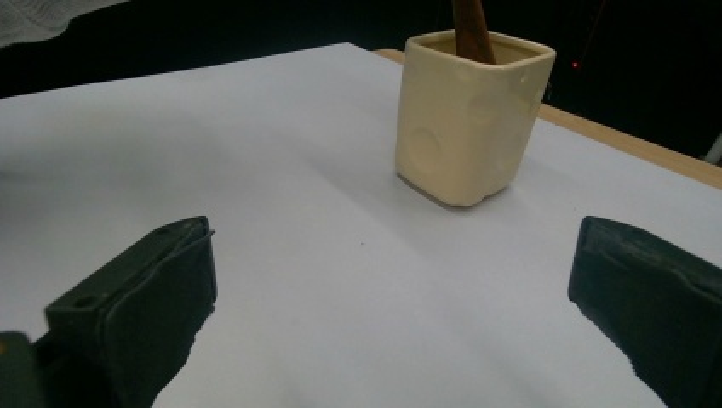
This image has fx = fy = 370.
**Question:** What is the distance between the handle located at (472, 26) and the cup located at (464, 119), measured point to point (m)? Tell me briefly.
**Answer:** I'd say 0.065 meters.

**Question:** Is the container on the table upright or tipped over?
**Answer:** Upright

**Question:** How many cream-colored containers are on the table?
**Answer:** One

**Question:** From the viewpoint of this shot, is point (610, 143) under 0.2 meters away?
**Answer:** no

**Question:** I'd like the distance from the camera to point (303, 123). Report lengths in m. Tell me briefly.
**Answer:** Somewhere near 0.395 meters.

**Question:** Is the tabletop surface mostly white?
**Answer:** Yes, most of the tabletop surface is white.

